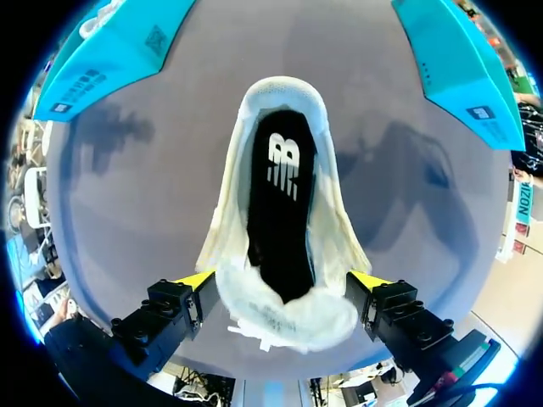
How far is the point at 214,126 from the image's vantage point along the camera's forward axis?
0.589 ft

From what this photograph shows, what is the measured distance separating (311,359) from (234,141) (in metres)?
0.407

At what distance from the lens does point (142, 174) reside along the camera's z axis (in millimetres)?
183

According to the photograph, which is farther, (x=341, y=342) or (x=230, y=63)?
(x=341, y=342)

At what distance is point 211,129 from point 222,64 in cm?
9.2

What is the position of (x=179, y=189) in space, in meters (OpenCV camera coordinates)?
(-0.127, -0.023, 0.192)

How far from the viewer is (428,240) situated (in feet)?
0.760

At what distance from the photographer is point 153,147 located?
0.583ft

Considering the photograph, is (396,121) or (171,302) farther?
(396,121)

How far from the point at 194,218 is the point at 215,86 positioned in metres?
0.165

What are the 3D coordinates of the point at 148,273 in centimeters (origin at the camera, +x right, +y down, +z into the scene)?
(-21.6, 10.5, 21.3)

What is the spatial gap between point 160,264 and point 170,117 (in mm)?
206

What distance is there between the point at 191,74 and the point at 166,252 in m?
0.245

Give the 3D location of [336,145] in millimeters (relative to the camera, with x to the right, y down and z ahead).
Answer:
(62, -73, 193)

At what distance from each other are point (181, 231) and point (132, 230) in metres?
0.096

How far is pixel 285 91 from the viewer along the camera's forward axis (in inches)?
2.84

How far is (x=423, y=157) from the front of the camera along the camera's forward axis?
0.659 feet

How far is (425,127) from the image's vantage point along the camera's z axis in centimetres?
19.1

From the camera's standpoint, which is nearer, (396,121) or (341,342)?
(396,121)

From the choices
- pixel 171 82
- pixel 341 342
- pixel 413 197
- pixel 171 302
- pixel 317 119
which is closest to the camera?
pixel 171 302

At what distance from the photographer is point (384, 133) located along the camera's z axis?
192 millimetres

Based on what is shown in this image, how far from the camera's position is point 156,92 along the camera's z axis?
0.160 m

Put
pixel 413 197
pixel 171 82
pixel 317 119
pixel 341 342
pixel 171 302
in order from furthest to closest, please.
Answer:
pixel 341 342, pixel 413 197, pixel 171 82, pixel 317 119, pixel 171 302
